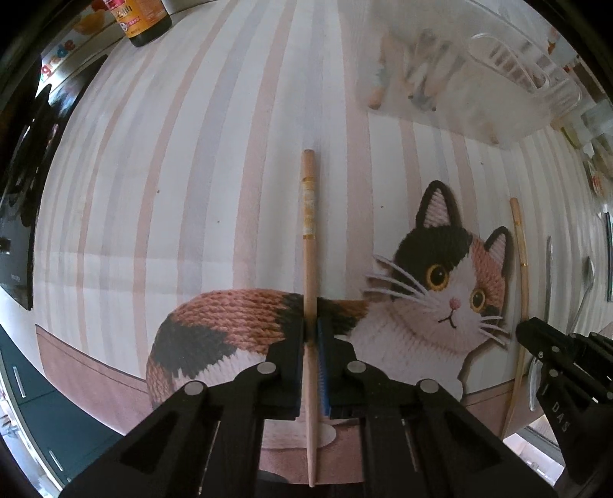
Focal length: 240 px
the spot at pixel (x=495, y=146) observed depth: 12.5 centimetres
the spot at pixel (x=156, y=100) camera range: 12.8 centimetres
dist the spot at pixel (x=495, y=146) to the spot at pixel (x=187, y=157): 22.5 centimetres
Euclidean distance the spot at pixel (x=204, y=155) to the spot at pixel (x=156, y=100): 9.0 centimetres
